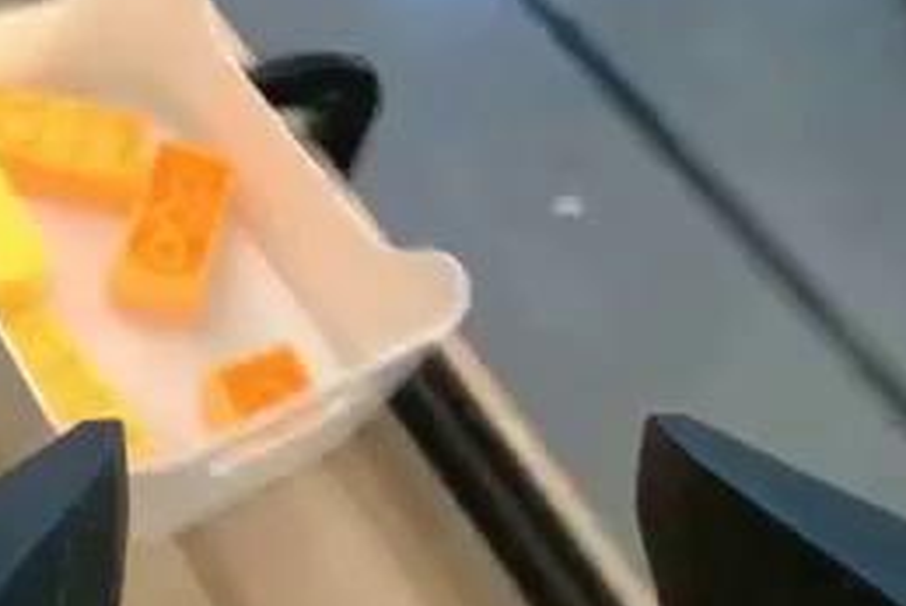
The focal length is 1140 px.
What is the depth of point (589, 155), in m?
1.92
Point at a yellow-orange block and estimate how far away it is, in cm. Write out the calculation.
Position in the image: (162, 278)
Edge pixels: (132, 222), (217, 243)
Size in the image = √((217 − 132)² + (243 − 222)²) = 88 px
True size ≈ 3.1 cm
Distance = focal length × true size / size in the image = 1140 × 3.1 / 88 = 40.2 cm
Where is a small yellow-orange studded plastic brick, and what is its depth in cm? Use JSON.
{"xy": [68, 141], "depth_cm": 41.5}
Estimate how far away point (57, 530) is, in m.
0.08
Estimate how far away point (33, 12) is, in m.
0.41
